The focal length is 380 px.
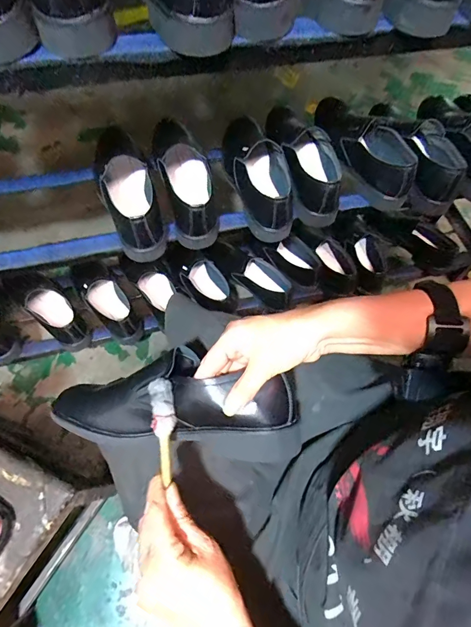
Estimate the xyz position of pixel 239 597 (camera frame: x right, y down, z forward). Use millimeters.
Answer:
(3, 228, 301)

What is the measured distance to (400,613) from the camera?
0.218m

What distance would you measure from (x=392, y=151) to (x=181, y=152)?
1.306 feet

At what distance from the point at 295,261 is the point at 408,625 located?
0.820 meters

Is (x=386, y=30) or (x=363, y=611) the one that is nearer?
(x=363, y=611)

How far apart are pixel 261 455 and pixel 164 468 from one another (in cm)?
9.0

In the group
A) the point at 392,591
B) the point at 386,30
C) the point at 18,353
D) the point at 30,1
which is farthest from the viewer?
the point at 18,353

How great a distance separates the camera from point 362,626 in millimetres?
242

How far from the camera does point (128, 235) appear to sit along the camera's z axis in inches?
22.65

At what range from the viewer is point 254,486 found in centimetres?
42.8

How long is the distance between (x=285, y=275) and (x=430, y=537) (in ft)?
2.379

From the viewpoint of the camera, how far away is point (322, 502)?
1.231 ft

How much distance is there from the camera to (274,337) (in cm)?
33.0

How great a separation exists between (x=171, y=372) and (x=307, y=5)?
42.0 centimetres

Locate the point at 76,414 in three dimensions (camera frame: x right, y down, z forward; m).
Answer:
(-0.169, 0.107, 0.400)

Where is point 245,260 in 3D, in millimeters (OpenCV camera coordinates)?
(25, -125, 892)

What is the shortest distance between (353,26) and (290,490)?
1.705 ft

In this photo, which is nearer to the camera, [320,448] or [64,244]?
[320,448]

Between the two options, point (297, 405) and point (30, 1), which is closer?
point (30, 1)

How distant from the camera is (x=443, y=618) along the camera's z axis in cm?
19.2

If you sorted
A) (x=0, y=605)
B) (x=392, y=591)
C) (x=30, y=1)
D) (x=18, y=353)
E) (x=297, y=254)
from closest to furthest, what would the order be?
(x=392, y=591) → (x=30, y=1) → (x=0, y=605) → (x=18, y=353) → (x=297, y=254)

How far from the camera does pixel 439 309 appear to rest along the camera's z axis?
334 millimetres

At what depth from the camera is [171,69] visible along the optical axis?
392 mm
